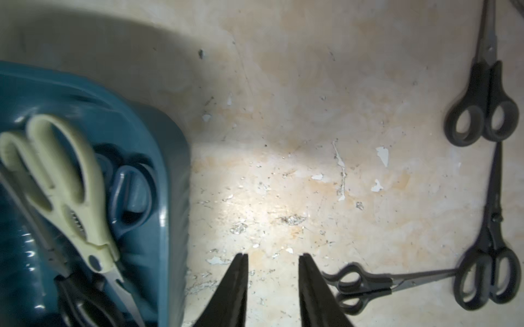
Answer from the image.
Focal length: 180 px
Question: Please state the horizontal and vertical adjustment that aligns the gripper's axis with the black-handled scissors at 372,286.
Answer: Right: 0.110 meters, down: 0.108 meters

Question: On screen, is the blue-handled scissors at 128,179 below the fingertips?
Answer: No

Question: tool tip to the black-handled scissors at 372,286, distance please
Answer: 0.164 meters

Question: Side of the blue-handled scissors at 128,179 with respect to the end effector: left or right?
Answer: Left

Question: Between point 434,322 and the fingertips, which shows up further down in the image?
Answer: Point 434,322

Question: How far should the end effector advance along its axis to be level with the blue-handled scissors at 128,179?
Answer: 0.063 meters

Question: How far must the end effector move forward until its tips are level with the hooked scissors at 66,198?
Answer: 0.043 meters

